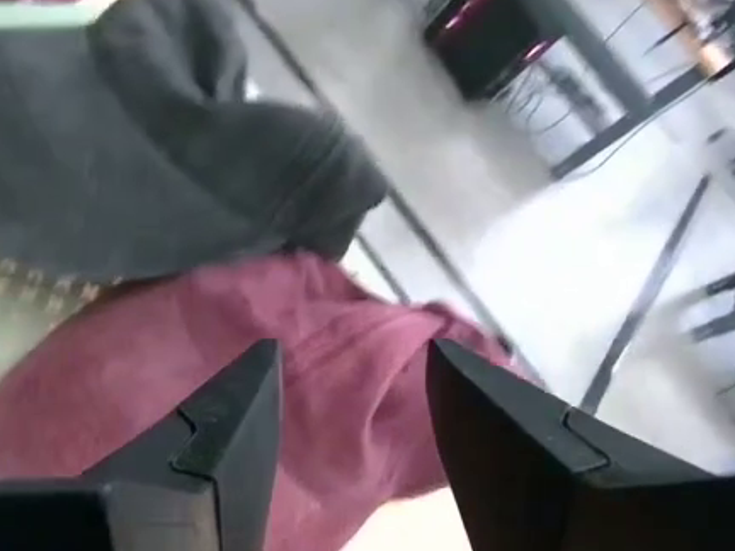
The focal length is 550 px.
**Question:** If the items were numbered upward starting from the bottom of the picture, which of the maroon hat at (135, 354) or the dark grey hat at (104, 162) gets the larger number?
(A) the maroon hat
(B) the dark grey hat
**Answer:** B

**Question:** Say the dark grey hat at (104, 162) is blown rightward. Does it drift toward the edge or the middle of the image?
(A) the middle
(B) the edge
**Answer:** A

